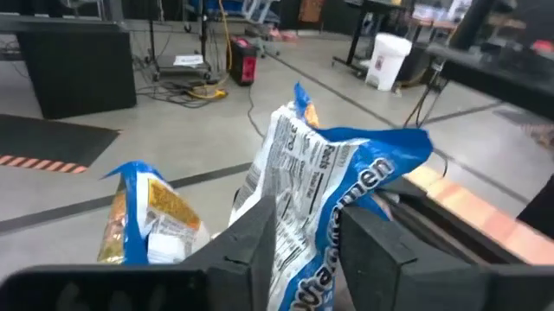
A string stretched from the spot at (25,95) to the spot at (309,161) would measure 2808 millimeters.
A string stretched from the spot at (457,250) to the spot at (443,198) would measure 105 millimeters.
A string stretched from the spot at (409,158) to the spot at (12,133) would measure 2279 millimeters.
In terms of distance to the camera, between the spot at (443,198) and the spot at (409,158) the larger belongs to the spot at (443,198).
